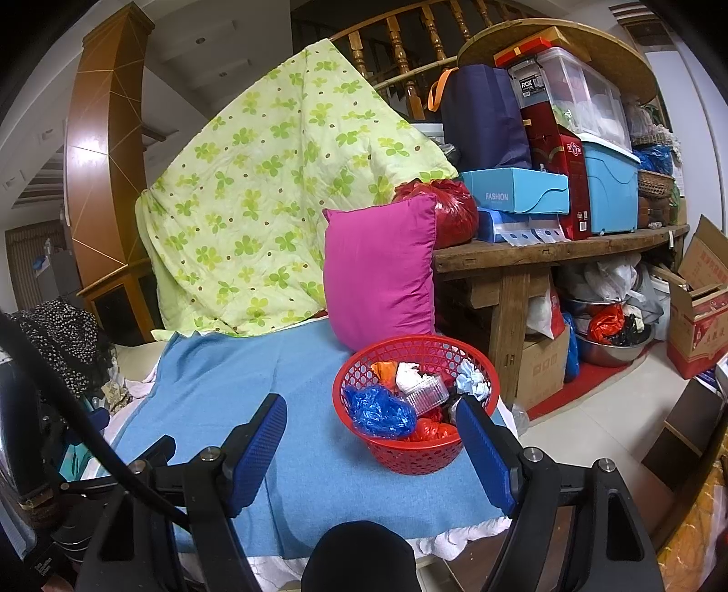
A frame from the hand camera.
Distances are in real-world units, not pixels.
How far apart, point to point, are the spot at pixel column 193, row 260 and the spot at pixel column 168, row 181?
Looks like 46.9 cm.
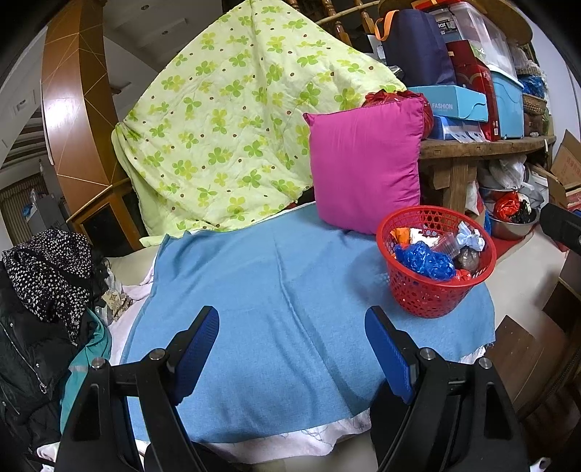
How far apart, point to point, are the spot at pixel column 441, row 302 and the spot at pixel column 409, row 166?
Looks like 30.4 cm.
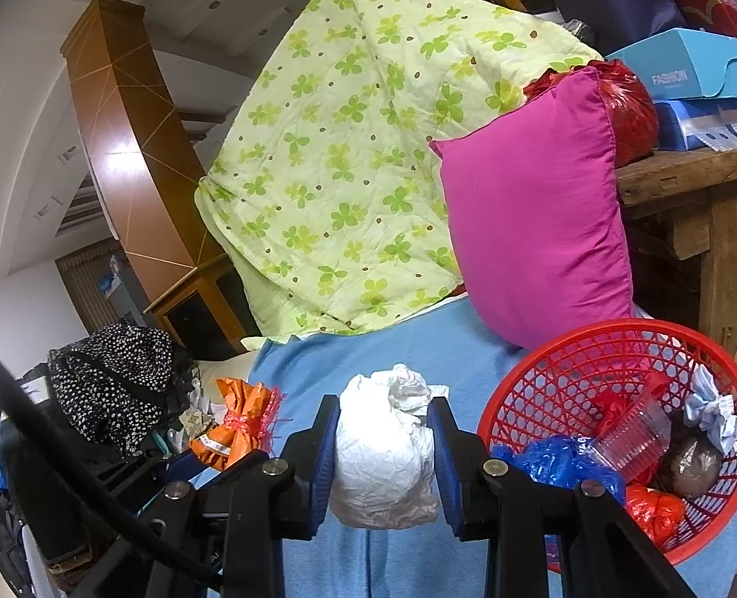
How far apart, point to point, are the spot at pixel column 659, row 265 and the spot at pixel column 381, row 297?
Looks like 82.8 cm.
